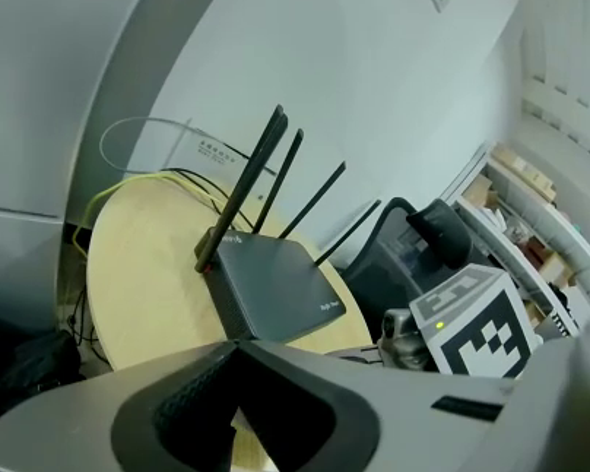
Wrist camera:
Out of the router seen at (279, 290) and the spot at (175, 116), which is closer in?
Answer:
the router seen at (279, 290)
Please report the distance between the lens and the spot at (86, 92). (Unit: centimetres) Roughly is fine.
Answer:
12 cm
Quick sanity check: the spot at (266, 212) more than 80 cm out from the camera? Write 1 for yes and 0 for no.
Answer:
0
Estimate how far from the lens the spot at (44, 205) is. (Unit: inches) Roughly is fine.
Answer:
6 in
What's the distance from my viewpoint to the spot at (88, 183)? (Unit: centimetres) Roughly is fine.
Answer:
48 cm
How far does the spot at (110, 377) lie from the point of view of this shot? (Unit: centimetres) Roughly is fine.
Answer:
5 cm
